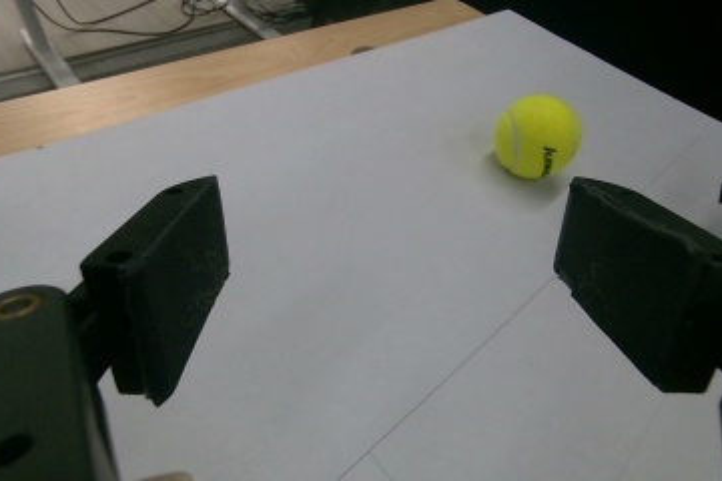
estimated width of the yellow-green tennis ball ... 0.06 m.
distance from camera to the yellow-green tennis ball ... 0.33 m.
